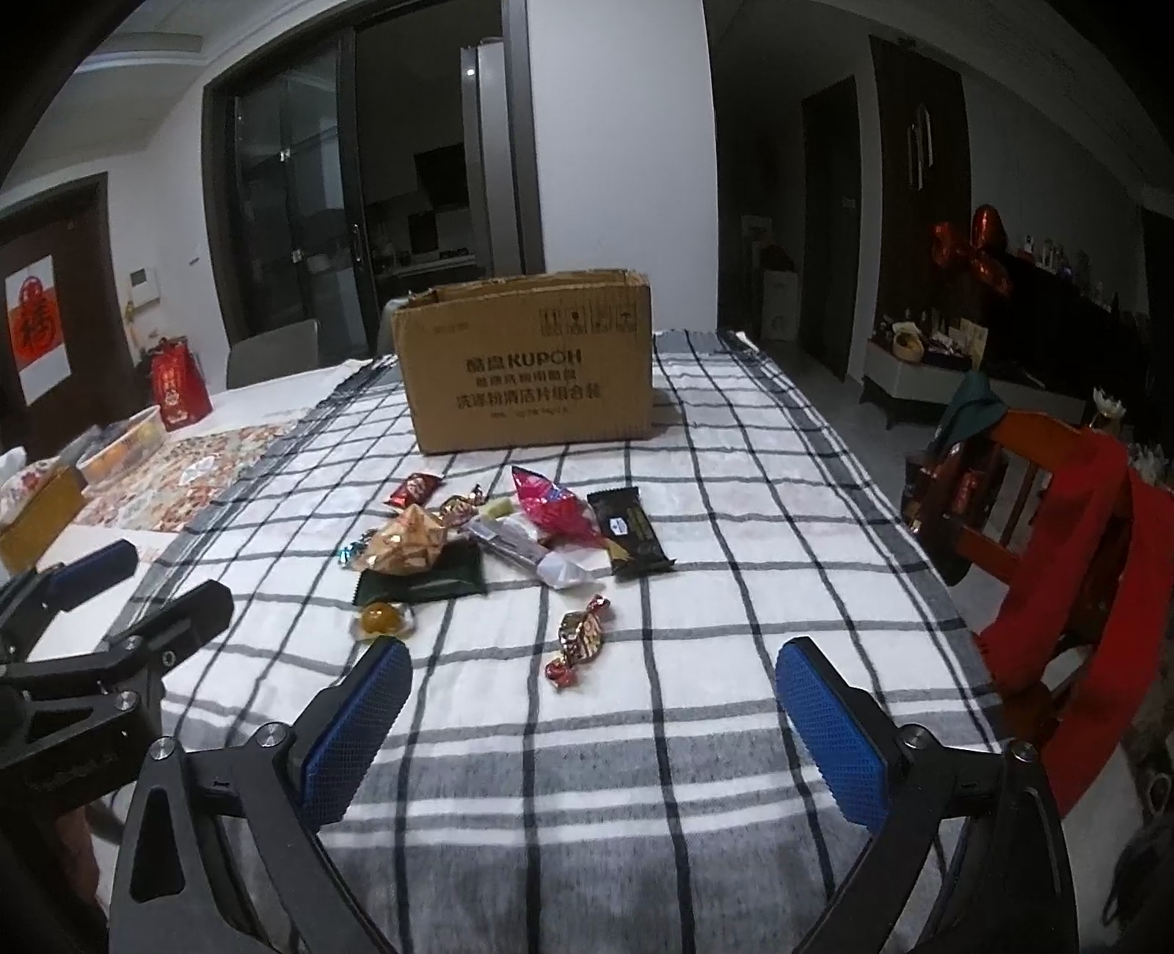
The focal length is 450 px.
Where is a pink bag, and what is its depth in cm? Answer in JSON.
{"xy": [555, 507], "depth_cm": 30.8}
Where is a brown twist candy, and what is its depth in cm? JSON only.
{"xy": [580, 641], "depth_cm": 23.3}
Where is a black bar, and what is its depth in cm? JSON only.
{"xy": [629, 530], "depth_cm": 31.4}
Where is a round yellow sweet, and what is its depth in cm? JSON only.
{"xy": [382, 621], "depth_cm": 25.1}
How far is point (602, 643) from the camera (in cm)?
24.8
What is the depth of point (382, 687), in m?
0.089
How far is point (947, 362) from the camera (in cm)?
177.0
